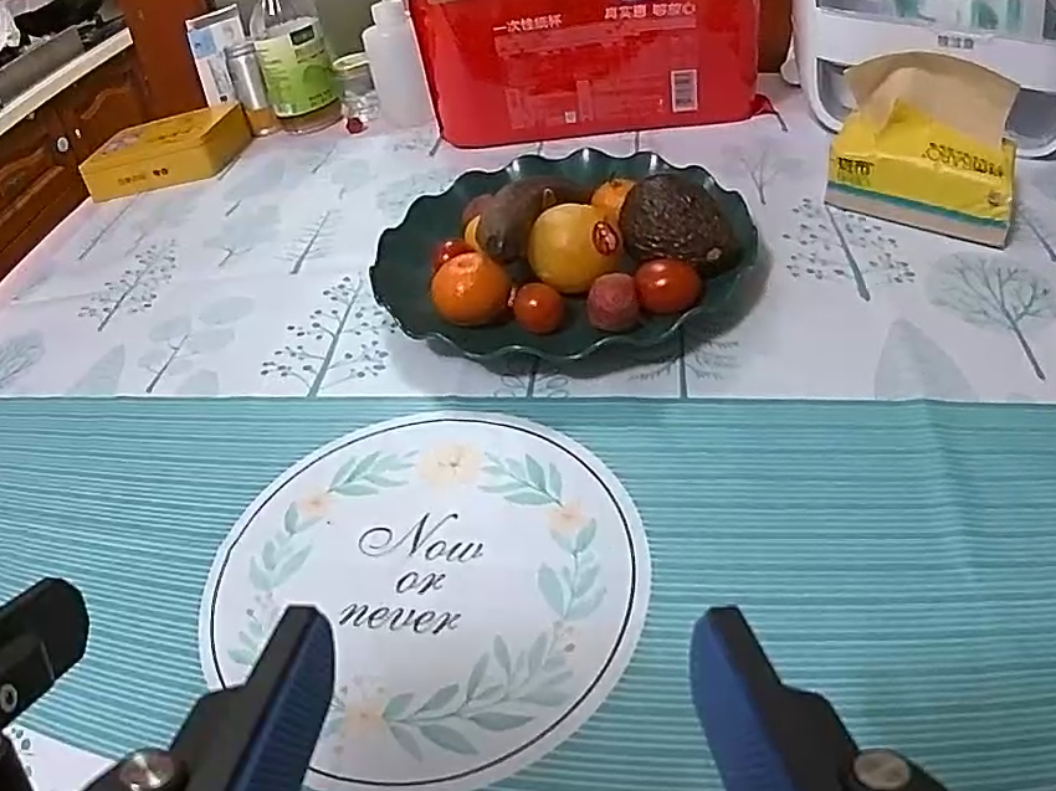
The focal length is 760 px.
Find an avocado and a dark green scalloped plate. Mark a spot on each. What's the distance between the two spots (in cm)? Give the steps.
Avocado: at (670, 215), depth ≈ 41.1 cm
Dark green scalloped plate: at (400, 277), depth ≈ 47.1 cm
Difference across the image ≈ 16.2 cm
Depth difference = 47.1 − 41.1 = 6.0 cm
Distance = √(difference across the image² + depth difference²) = √(16.2² + 6.0²) = 17.3 cm
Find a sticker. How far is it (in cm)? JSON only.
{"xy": [477, 568], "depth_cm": 32.5}
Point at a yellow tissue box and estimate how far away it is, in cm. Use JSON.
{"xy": [186, 148], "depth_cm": 69.8}
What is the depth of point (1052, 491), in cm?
29.6
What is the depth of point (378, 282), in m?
0.457
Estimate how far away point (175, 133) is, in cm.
71.7
